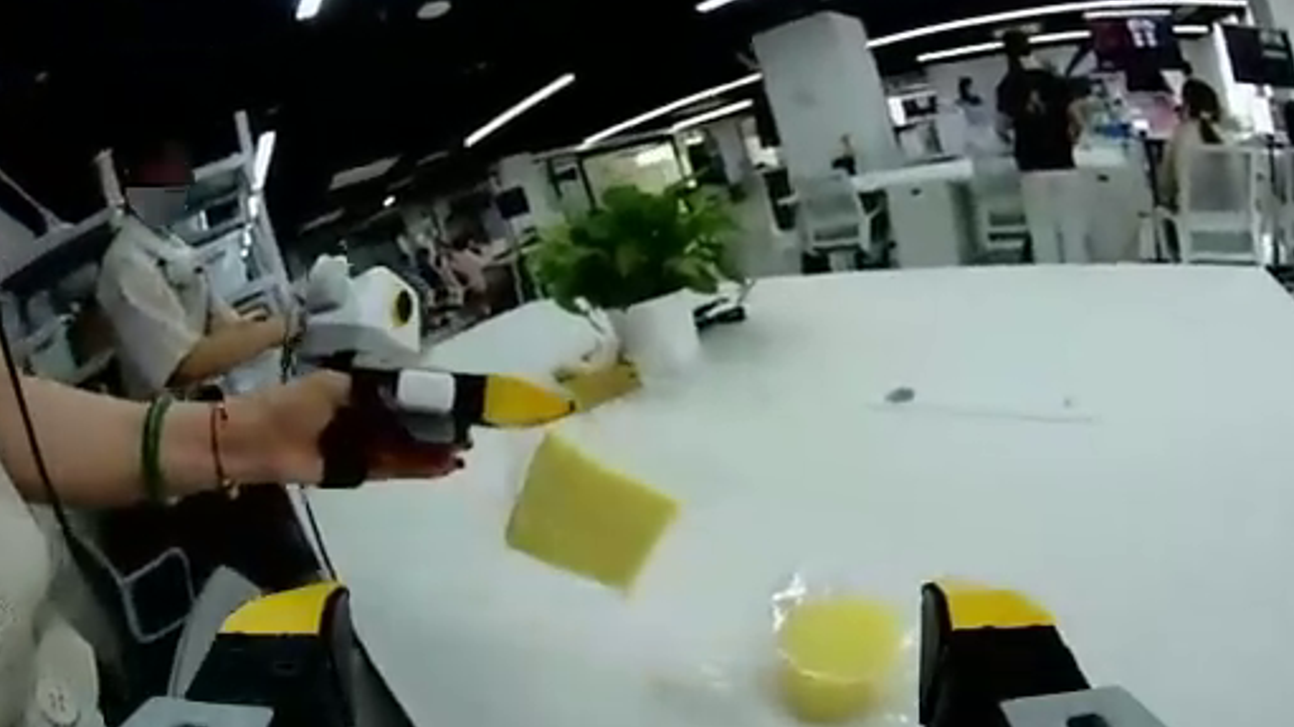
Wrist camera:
Would nudging the yellow silicone block @ x=593, y=510 rightward in the camera's view give it more room from the round yellow sample?
no
If a divider is placed between the yellow silicone block @ x=593, y=510 and the round yellow sample, on which side of it in the image does the round yellow sample end up, right or left?
right
A caption banner slides in from one edge of the photo. From which edge, bottom or top, must it come to cover the yellow silicone block @ x=593, y=510 before the round yellow sample?
top
In standard image coordinates, where y grows downward, which of the yellow silicone block @ x=593, y=510 or the round yellow sample has the larger y value?
the round yellow sample
